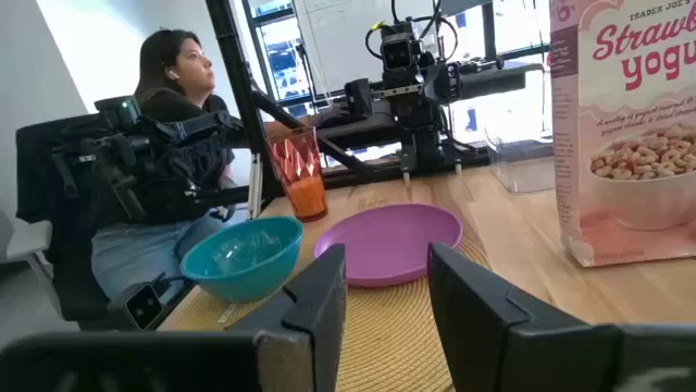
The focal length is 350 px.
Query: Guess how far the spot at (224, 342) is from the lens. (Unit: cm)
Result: About 3.6 cm.
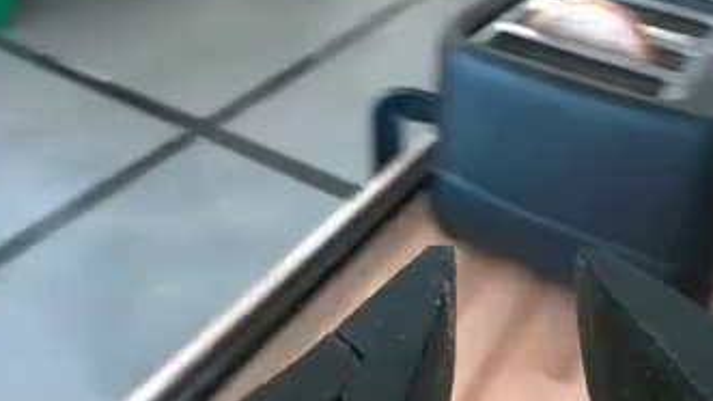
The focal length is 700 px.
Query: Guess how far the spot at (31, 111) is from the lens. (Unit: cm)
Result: About 246.2 cm.
